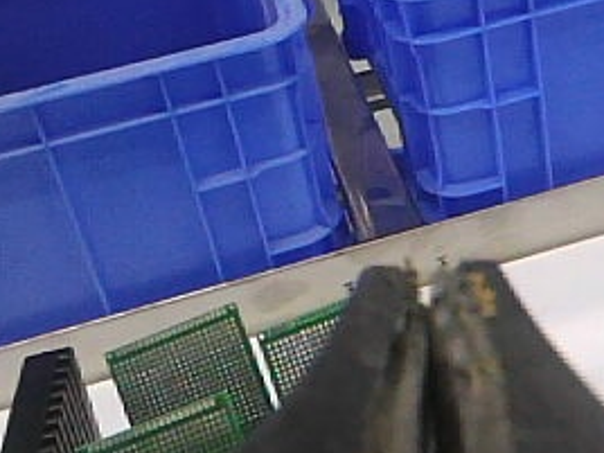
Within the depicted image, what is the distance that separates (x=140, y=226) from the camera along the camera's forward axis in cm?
59.9

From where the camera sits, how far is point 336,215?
0.633m

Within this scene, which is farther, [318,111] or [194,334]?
[318,111]

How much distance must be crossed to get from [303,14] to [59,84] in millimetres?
123

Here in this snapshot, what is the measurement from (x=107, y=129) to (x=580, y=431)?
1.633 feet

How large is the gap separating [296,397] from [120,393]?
40.8 centimetres

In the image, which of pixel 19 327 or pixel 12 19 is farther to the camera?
pixel 12 19

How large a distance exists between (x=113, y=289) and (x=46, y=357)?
0.429 feet

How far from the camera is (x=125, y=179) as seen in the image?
582 mm

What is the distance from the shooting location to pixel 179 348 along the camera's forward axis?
48.4 cm

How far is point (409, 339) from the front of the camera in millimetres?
97

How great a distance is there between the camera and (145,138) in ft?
1.870

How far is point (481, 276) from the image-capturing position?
11.2 cm

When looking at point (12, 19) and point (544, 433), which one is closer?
point (544, 433)

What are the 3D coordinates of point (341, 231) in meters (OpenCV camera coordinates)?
(0.022, 0.003, 0.639)

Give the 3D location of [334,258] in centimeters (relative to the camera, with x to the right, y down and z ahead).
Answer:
(1.8, 1.7, 61.9)

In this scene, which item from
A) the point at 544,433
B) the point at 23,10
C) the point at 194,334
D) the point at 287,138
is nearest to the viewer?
the point at 544,433

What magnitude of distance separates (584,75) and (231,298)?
229 mm

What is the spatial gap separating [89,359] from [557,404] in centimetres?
55.4

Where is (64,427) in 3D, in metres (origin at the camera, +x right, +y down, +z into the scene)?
(-0.090, 0.075, 0.455)

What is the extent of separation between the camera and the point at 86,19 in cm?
82.4

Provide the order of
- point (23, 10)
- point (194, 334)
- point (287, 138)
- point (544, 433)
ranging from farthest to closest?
point (23, 10) → point (287, 138) → point (194, 334) → point (544, 433)

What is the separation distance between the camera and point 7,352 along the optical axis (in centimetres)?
61.5
